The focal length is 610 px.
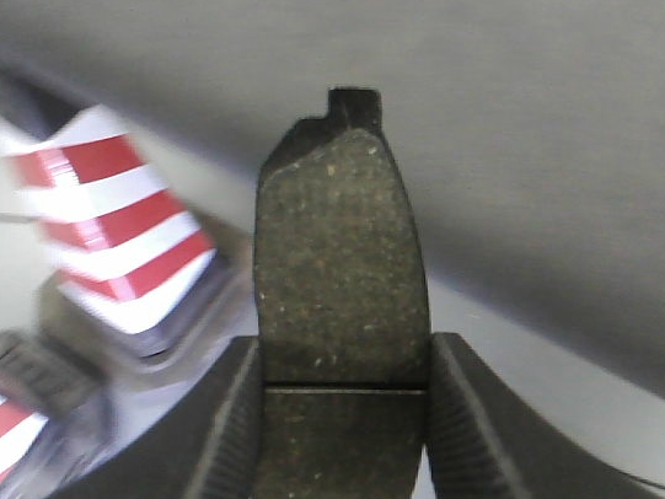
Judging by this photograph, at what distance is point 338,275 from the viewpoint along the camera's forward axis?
11.7 cm

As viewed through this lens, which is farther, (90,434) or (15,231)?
(15,231)

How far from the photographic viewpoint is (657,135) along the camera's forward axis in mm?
349

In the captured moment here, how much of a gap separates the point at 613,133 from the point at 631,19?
104 millimetres

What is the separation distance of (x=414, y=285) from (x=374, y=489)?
4.2 centimetres

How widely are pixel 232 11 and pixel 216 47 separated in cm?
3.3

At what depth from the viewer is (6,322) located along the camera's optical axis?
123.1 cm

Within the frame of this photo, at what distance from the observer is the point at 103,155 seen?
0.84 metres

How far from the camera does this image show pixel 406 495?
12.5 cm

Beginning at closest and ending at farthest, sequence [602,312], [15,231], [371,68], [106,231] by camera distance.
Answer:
[602,312], [371,68], [106,231], [15,231]

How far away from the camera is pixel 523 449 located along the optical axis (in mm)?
80

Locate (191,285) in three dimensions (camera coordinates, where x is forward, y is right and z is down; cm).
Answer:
(114.0, -26.2, 6.7)

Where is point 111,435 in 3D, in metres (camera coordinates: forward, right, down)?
(1.078, -0.381, 0.321)

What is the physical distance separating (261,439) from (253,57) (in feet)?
1.09

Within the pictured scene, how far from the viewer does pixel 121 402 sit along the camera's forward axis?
1130 mm

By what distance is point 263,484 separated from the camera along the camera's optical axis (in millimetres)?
121

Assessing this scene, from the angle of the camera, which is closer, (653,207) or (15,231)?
(653,207)

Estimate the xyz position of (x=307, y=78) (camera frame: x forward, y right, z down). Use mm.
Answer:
(390, -16, -111)

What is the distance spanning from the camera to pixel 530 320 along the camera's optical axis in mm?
314

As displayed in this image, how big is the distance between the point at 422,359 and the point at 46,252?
134.6 cm

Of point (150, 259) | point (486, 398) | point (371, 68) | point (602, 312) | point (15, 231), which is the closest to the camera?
point (486, 398)

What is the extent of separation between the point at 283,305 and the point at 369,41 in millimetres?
324

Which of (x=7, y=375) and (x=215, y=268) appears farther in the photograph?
(x=215, y=268)
